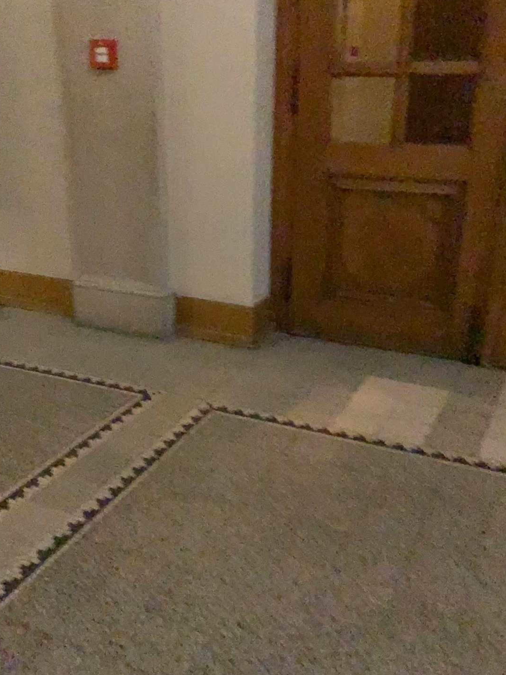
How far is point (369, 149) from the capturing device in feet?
12.3

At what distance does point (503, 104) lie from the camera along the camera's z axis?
3433 millimetres

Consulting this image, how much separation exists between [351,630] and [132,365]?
6.59 feet

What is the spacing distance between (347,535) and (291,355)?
154cm

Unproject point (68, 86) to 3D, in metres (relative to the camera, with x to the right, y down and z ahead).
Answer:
(-0.97, -1.32, 3.90)

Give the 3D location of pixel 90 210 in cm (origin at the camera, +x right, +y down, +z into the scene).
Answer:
(-90, -70, 410)

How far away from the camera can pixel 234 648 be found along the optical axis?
2.00m

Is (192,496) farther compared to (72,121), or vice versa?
(72,121)

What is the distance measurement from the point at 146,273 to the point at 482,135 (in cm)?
185

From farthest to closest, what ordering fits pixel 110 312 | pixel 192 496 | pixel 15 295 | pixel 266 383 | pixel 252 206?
pixel 15 295 → pixel 110 312 → pixel 252 206 → pixel 266 383 → pixel 192 496

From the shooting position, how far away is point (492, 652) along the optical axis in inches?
79.5

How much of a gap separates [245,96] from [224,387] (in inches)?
56.4

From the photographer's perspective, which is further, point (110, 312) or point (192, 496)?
point (110, 312)

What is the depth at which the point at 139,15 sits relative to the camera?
143 inches

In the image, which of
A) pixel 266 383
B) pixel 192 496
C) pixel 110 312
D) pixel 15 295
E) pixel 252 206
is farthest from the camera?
pixel 15 295

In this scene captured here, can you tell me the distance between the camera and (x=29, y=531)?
245 cm

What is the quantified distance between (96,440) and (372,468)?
1.11m

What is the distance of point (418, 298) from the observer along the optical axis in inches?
154

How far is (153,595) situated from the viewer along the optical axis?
2.19 metres

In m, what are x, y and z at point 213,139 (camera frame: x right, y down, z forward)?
(-0.20, -1.01, 3.81)

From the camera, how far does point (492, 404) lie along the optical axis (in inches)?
134

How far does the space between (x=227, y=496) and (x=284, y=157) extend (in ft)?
6.48
